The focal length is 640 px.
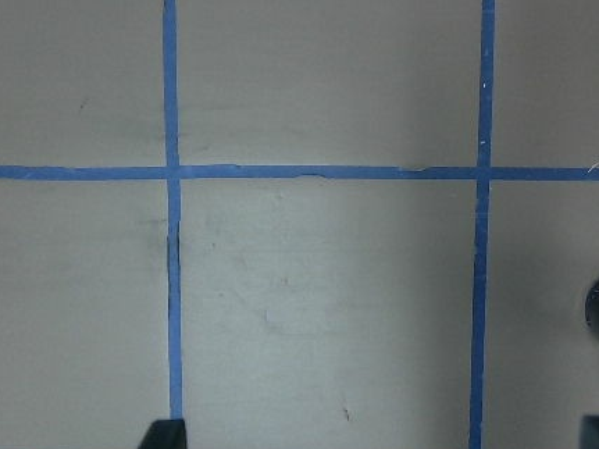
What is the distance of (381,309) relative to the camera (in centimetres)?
51.0

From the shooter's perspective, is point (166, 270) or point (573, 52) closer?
point (573, 52)

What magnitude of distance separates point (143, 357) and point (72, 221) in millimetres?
123

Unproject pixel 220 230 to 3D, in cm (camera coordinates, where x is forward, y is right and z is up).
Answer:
(51.3, -6.2, -0.4)

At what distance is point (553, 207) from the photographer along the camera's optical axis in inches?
19.22

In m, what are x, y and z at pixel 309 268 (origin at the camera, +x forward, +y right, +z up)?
(0.511, 0.008, -0.035)

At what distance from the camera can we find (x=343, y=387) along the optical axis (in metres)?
0.522

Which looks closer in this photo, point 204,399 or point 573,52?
point 573,52

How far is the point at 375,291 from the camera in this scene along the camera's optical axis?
50.9 cm

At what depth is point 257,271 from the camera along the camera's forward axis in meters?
0.515

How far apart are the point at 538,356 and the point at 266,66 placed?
0.313 m

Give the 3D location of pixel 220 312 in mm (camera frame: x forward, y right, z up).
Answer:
(522, -63, -70)

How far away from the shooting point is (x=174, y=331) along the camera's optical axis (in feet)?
1.729

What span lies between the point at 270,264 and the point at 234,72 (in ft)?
0.500

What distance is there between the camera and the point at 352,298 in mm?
511

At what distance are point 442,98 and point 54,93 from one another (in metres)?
0.302

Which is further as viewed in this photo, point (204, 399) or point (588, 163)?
point (204, 399)

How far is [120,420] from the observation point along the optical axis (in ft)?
1.776

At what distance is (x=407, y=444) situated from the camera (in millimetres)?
523

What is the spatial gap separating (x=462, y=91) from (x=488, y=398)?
24.4cm

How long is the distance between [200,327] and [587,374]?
0.310m
